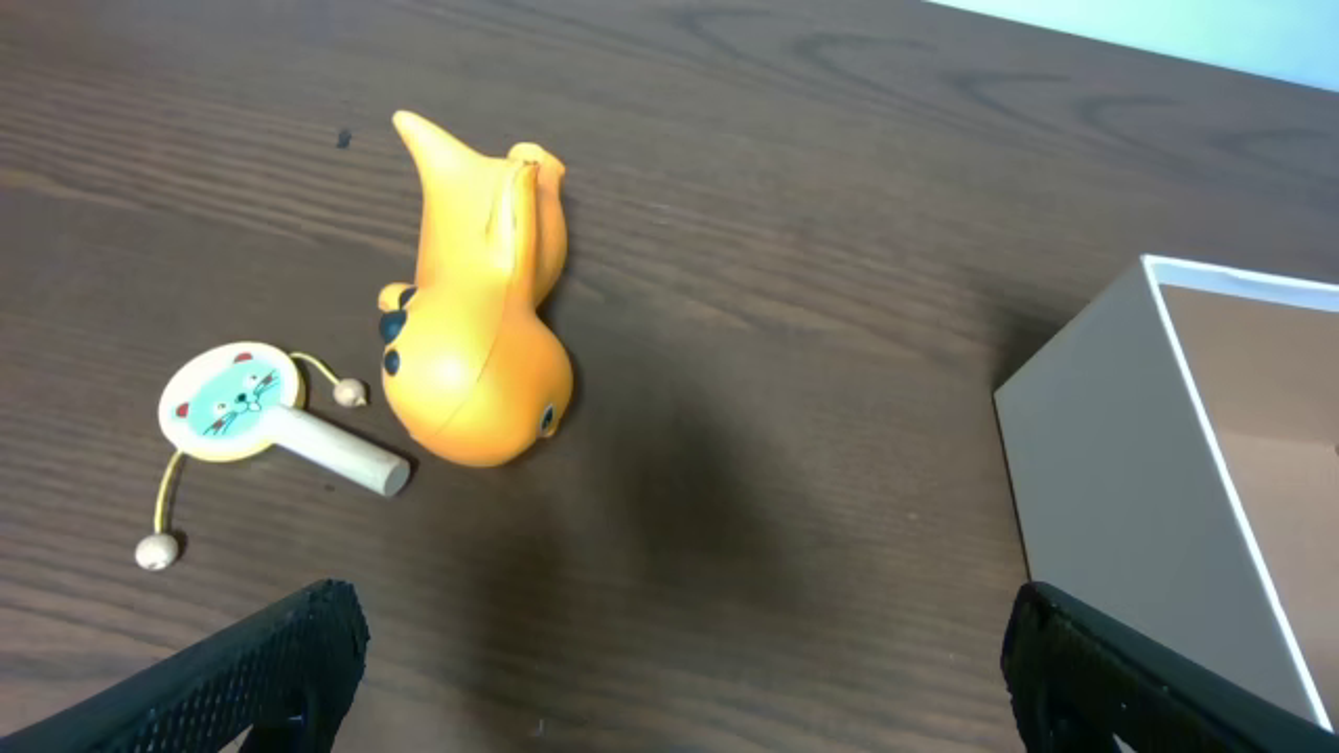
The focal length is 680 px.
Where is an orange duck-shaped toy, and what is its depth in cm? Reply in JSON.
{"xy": [475, 367], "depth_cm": 22.5}
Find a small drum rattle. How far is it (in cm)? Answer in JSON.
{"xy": [235, 396], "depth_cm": 26.3}
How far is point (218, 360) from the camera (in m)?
0.27
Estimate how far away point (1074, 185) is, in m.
0.42
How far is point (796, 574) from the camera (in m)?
0.27
